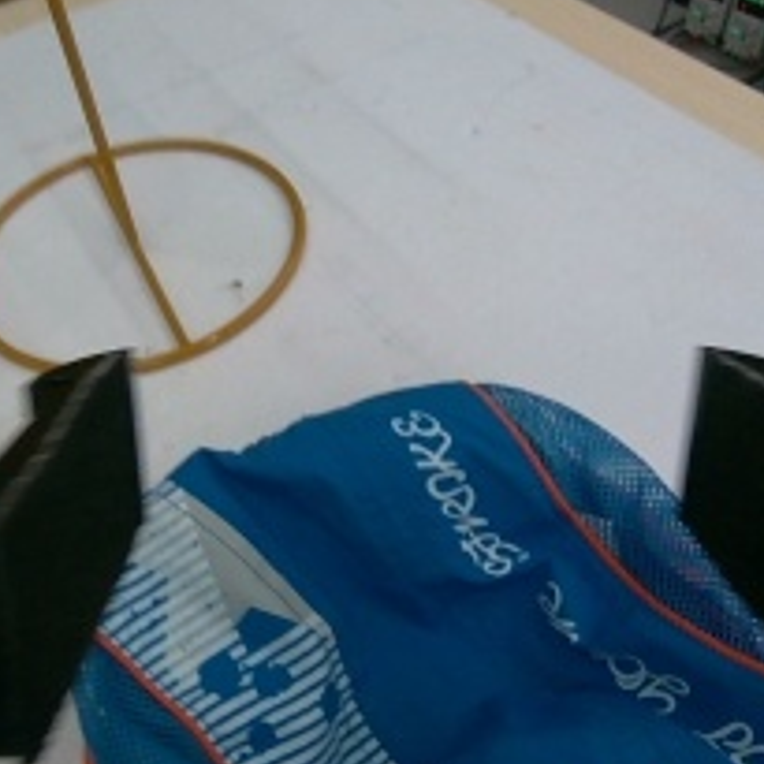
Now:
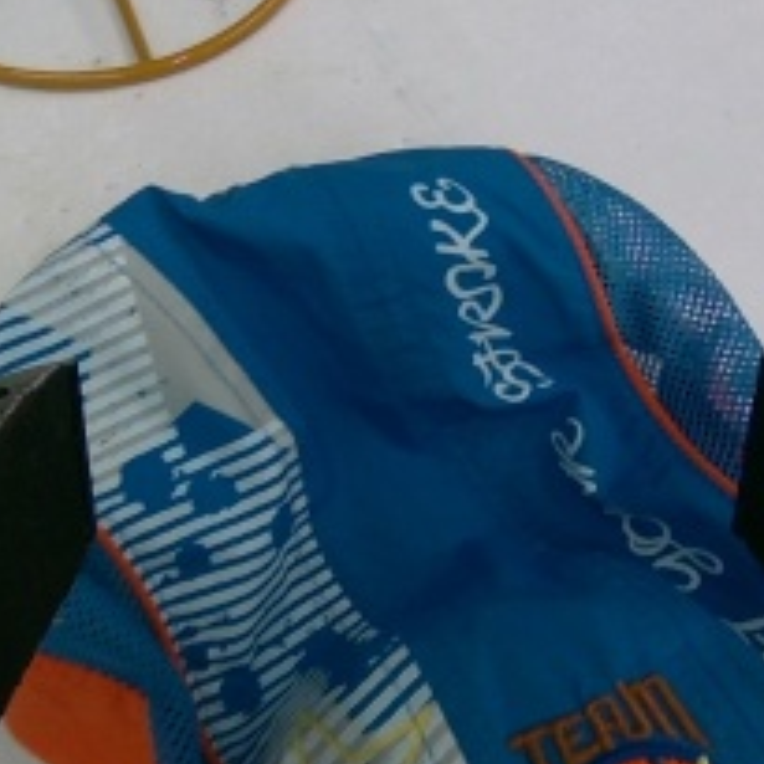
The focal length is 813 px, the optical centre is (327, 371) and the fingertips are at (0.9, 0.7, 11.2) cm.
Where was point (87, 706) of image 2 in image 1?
out of view
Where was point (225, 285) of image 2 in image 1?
[263, 513]
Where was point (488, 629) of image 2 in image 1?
[499, 761]
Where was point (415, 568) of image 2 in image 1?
[446, 729]
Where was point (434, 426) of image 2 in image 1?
[442, 604]
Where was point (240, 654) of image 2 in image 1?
out of view
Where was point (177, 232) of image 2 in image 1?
[223, 480]
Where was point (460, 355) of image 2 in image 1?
[450, 544]
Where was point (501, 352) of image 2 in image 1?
[483, 536]
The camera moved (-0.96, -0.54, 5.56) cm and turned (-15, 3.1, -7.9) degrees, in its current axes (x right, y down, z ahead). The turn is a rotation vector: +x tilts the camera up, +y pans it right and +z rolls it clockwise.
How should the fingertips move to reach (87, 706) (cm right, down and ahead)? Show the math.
Match in image 1: out of view, so can't triangulate
Estimated depth ≈ 16.9 cm
Right of the camera = (x − centre x) × depth / focal length = (87 − 327) × 16.9 / 813 = -5.0 cm
Down from the camera = (y − centre y) × depth / focal length = (706 − 371) × 16.9 / 813 = 7.0 cm
Offset = (right, down, depth) − fingertips = (-5.0, 7.0, 16.9) − (0.9, 0.7, 11.2) = (-5.9, 6.3, 5.7) cm
Between the fingers? no
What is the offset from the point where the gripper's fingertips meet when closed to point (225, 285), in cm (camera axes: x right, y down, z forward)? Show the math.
Match in image 1: (263, 513)
Lens distortion: small, but the parallax is too slight for a reliable depth
Estimated depth ≈ 17.4 cm
Right of the camera = (x − centre x) × depth / focal length = (225 − 327) × 17.4 / 813 = -2.2 cm
Down from the camera = (y − centre y) × depth / focal length = (285 − 371) × 17.4 / 813 = -1.8 cm
Offset = (right, down, depth) − fingertips = (-2.2, -1.8, 17.4) − (0.9, 0.7, 11.2) = (-3.1, -2.5, 6.2) cm
Between the fingers? no
